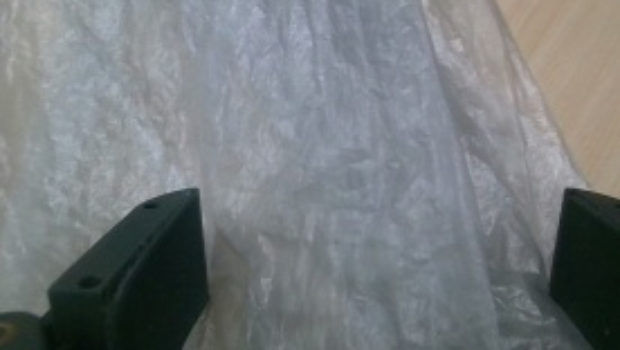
Q1. Any idea how far the surface at x=405, y=32 is from the surface at x=564, y=86? Say it as you would aloud.
A1. five centimetres

Q2. Any idea how far the surface at x=126, y=326 is from the surface at x=268, y=133? Say it as you would aloud.
A2. five centimetres

Q3. Any idea how far the surface at x=183, y=292 is from the surface at x=555, y=21? Say it as you would aloud.
A3. thirteen centimetres

Q4. The surface at x=183, y=292 nearer to the lens than the surface at x=555, y=21? Answer yes or no.
A4. yes

Q5. please estimate depth for the surface at x=564, y=86
Say it as you would aloud.
A5. thirteen centimetres

Q6. How far back from the lens is the surface at x=268, y=133? Say it as you would aloud.
A6. eleven centimetres

Q7. Out of the surface at x=10, y=10 and the surface at x=126, y=326, which is closer in?
A7. the surface at x=126, y=326

